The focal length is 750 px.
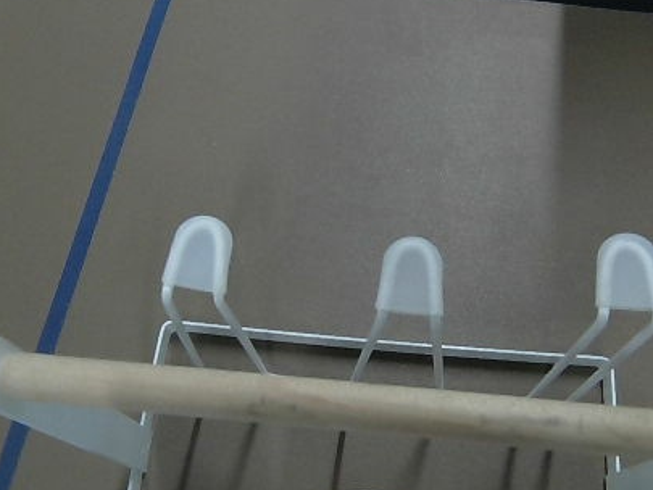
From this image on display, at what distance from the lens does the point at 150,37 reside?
0.473 meters

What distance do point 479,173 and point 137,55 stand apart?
22.1 centimetres

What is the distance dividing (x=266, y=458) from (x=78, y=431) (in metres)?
0.114

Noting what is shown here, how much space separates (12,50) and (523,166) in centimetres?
32.0

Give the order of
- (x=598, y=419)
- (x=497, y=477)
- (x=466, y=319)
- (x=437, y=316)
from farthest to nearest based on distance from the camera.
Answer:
(x=466, y=319) → (x=497, y=477) → (x=437, y=316) → (x=598, y=419)

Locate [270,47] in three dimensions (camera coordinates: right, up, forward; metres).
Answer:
(-0.035, 0.122, 0.466)

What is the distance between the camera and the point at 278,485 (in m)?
0.358

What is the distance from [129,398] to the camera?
0.675 ft

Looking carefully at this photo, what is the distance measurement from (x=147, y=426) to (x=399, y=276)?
0.188m

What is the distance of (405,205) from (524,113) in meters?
0.094

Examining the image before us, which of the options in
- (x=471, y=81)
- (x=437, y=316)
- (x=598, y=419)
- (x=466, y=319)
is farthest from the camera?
(x=471, y=81)

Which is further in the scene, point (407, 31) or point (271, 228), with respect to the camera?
point (407, 31)

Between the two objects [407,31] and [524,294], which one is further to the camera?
[407,31]

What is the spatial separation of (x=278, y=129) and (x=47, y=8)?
17.6cm

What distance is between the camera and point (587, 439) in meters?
0.194

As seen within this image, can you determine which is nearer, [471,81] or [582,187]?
[582,187]

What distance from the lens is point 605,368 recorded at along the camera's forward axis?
364 mm

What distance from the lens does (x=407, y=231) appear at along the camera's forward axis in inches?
16.20

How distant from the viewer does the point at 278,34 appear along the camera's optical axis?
0.470 meters

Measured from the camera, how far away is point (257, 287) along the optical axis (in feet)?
1.318

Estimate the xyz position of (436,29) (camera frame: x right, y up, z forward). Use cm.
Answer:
(6.8, 13.4, 46.6)

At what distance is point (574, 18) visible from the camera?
46.5 centimetres

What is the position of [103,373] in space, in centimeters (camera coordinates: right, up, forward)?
(-6.2, -3.6, 20.8)
